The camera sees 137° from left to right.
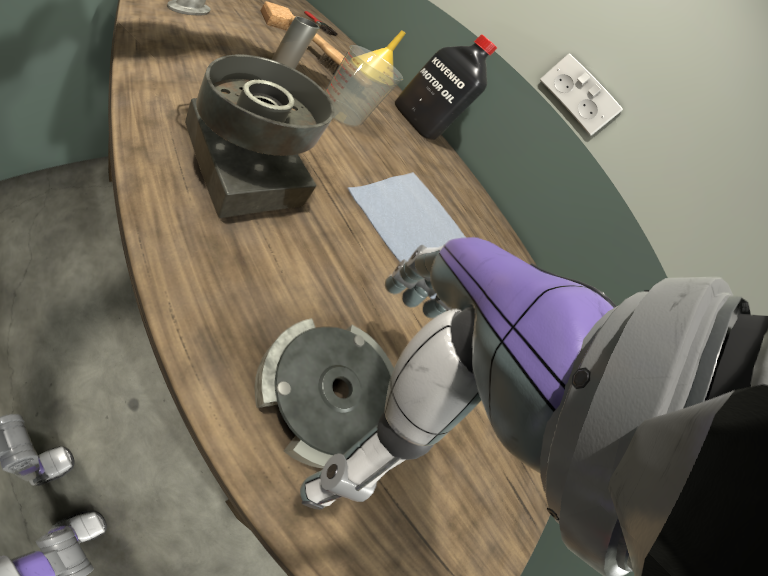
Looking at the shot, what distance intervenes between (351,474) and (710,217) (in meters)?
0.652

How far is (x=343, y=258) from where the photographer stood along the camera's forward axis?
0.288m

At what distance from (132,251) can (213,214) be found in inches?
2.89

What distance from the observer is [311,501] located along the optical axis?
11.7 cm

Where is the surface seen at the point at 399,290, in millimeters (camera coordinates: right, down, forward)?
(10, 2, 217)

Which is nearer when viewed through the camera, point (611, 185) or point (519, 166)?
point (611, 185)

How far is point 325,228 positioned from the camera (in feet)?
0.960

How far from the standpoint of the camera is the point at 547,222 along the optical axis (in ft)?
1.833

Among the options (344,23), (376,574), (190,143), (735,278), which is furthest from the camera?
(344,23)

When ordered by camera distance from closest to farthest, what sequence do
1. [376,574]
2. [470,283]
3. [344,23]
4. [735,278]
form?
1. [470,283]
2. [376,574]
3. [735,278]
4. [344,23]

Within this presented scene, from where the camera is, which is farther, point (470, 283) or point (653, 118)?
point (653, 118)

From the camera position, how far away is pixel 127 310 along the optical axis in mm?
831

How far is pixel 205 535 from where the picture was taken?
0.647 m

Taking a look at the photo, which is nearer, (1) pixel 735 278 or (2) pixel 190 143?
(2) pixel 190 143

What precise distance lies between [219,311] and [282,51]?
0.396 meters

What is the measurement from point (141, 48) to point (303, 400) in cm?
47.2

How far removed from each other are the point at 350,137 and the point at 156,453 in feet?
3.213

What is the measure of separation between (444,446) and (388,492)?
0.070 metres

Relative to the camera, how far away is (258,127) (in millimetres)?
189

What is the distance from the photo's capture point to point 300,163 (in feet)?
0.887

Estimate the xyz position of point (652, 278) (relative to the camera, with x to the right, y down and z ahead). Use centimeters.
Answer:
(49.0, -1.7, 44.4)

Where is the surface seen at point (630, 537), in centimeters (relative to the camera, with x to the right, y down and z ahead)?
(1.6, 1.6, 1.2)

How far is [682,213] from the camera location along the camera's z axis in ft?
1.239
